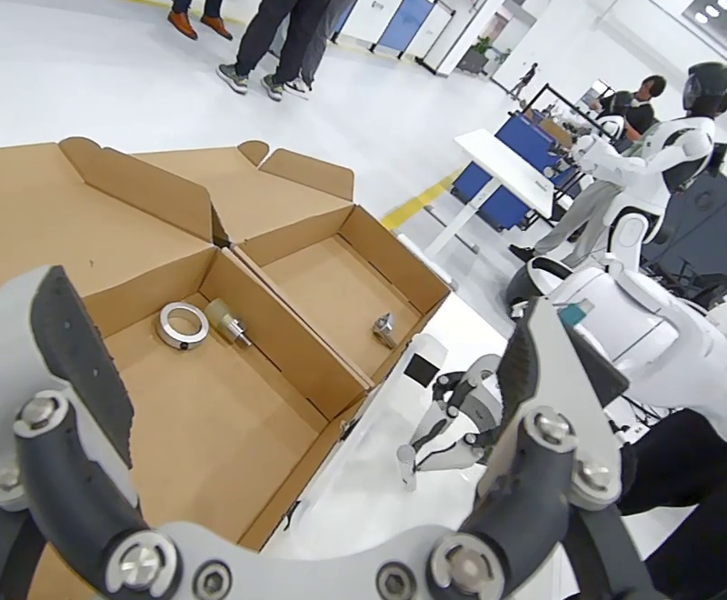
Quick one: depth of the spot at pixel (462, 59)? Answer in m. About 6.36 meters
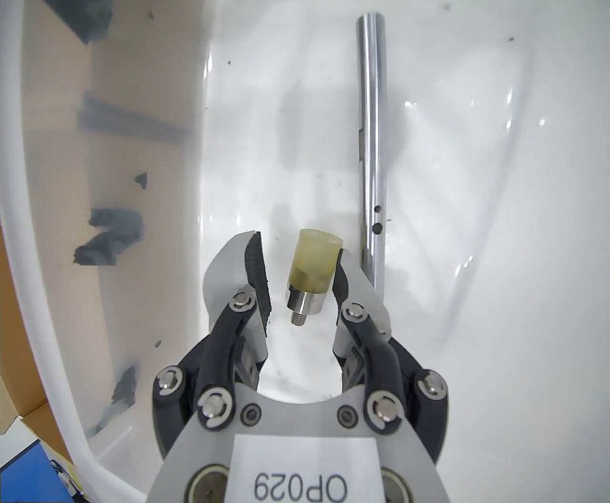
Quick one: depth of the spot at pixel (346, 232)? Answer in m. About 0.14 meters
